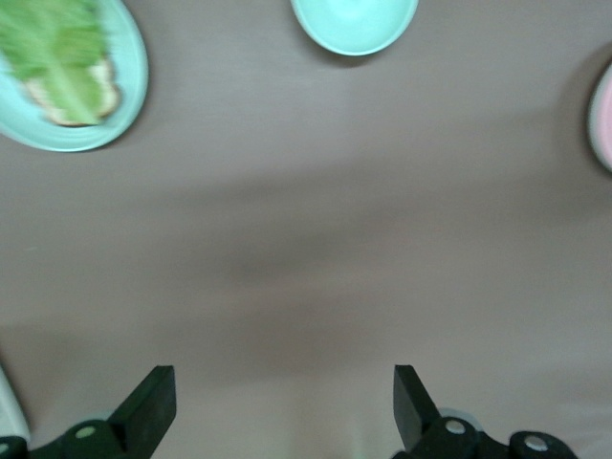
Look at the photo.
I want the one farther from the camera, the surface at <204, 48> or the surface at <565, 160>.
Answer:
The surface at <565, 160> sits farther back.
When you look at this picture and think about how far things are from the camera, which would you say is nearer, the surface at <380, 22> or the surface at <455, 445>?
Answer:
That's the surface at <455, 445>.
How far are the surface at <204, 48> and the surface at <458, 420> from each other?
Answer:
About 18.3 inches, straight-line.
Depth reading at the surface at <224, 388>?
Answer:
Around 23.0 inches.
Looking at this photo, is the surface at <451, 310> farther from the camera than the surface at <458, 420>?
Answer:
yes
Compute the norm of the vector from the surface at <451, 310> to the surface at <565, 160>.
Answer:
approx 10.7 inches
